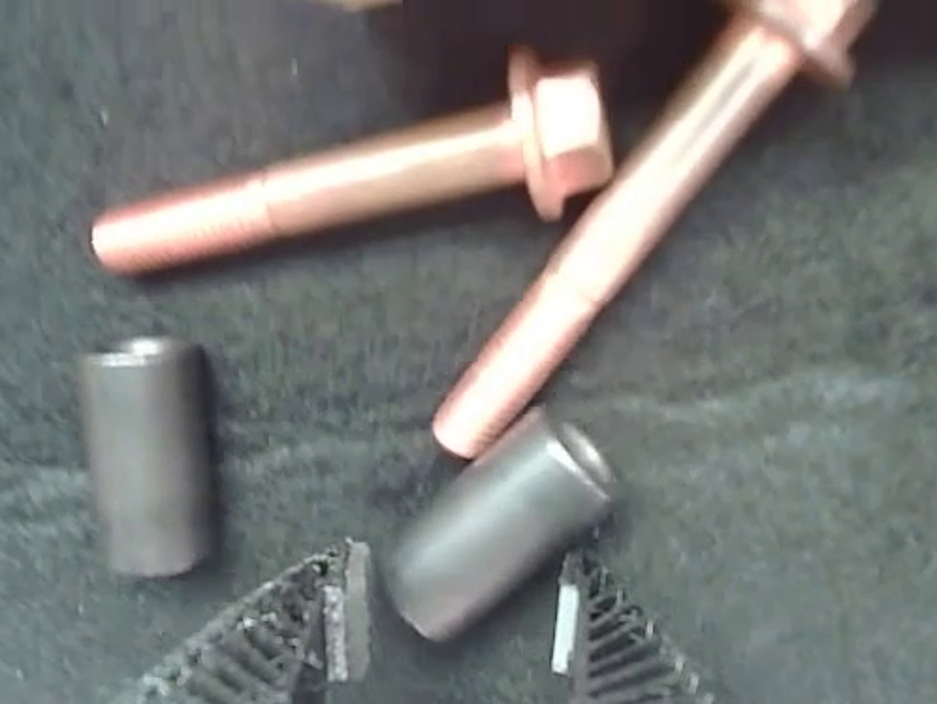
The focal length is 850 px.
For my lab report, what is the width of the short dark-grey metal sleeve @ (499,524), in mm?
18

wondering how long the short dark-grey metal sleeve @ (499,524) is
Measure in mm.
39

